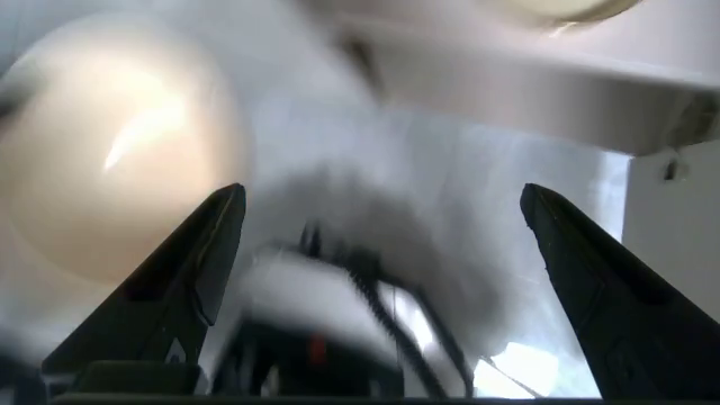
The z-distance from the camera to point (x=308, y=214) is 79.3 cm.
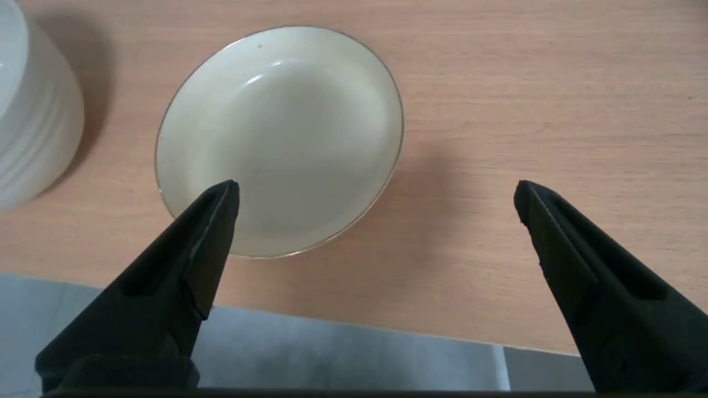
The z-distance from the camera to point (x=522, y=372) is 16.5 cm.
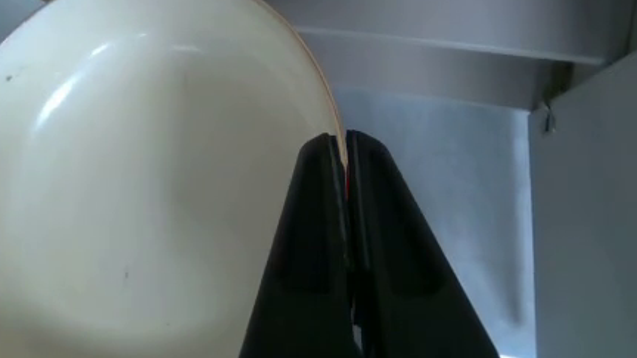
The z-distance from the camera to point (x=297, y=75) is 13.8 cm.
